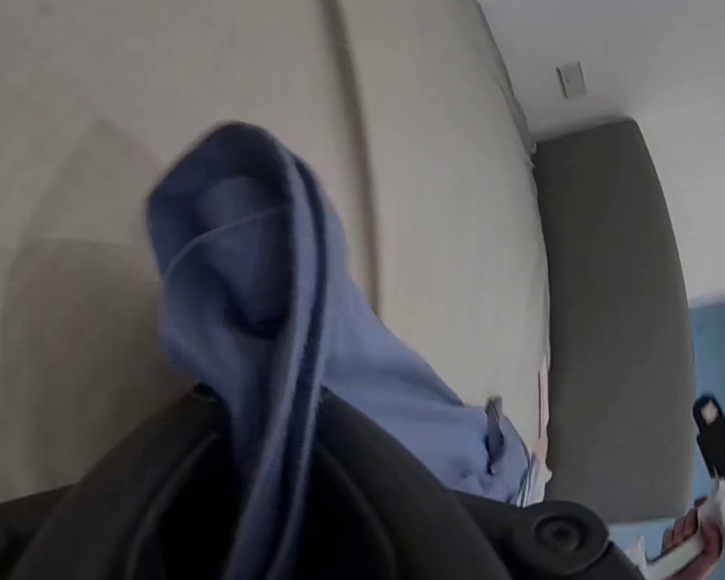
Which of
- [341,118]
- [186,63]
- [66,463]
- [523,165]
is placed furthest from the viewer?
[523,165]

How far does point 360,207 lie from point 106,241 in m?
0.192

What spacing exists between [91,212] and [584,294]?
4.929 feet

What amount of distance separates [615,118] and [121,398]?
2.003m

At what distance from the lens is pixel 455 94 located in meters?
0.582

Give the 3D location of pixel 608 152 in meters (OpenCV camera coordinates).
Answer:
(1.039, -0.483, 1.484)

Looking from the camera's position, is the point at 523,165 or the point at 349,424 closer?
the point at 349,424

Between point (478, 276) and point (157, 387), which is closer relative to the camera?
point (157, 387)

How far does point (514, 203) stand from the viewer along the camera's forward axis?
944 mm

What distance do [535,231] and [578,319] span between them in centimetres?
34.8

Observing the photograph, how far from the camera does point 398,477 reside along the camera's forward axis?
75 mm

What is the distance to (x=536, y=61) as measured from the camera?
1.356 meters

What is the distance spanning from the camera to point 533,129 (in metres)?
1.684

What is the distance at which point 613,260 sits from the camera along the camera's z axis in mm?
1332

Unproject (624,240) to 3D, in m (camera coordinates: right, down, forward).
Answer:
(0.954, -0.116, 1.331)

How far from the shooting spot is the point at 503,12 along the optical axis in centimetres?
118.5

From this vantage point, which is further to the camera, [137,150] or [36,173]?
[137,150]

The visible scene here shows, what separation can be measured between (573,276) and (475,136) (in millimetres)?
953

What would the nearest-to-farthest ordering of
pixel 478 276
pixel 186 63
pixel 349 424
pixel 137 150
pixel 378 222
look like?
pixel 349 424, pixel 137 150, pixel 186 63, pixel 378 222, pixel 478 276

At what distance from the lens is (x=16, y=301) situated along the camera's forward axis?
0.100 m

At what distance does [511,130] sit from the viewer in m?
1.107

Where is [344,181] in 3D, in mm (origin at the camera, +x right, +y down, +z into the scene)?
(-11, -73, 276)

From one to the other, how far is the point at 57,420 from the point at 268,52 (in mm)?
219
